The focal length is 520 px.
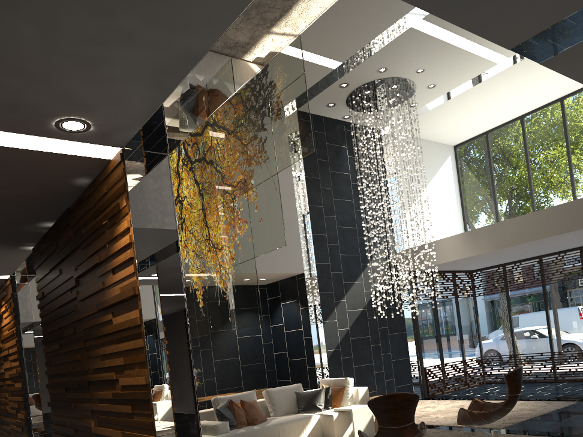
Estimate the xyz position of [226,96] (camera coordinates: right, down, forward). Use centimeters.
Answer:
(-35, -63, 297)

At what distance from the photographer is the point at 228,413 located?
21.6 ft

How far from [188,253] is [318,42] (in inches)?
180

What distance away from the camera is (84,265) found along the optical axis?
3.99 m

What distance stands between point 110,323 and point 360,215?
25.8ft

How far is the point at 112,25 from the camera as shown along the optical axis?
2.31 meters

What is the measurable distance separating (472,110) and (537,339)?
516 centimetres

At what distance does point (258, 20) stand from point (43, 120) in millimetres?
1350

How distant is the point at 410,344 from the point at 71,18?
9947mm

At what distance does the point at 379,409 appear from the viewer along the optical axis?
439 centimetres

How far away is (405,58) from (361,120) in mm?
1422

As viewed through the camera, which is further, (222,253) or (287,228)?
(287,228)

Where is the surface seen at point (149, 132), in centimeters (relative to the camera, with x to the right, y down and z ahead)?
(-84, -49, 327)

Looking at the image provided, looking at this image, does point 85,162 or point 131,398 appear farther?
point 85,162

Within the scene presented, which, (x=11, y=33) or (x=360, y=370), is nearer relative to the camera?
(x=11, y=33)

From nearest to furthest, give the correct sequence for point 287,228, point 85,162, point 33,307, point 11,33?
1. point 11,33
2. point 85,162
3. point 33,307
4. point 287,228

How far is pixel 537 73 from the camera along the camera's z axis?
411 inches

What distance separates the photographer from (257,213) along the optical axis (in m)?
4.40

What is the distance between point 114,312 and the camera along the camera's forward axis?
139 inches

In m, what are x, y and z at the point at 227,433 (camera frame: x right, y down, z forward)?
(-0.84, 2.75, 6.31)

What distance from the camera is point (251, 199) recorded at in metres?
4.48

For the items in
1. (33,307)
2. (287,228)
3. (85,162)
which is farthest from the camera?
(287,228)

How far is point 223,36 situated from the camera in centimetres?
247
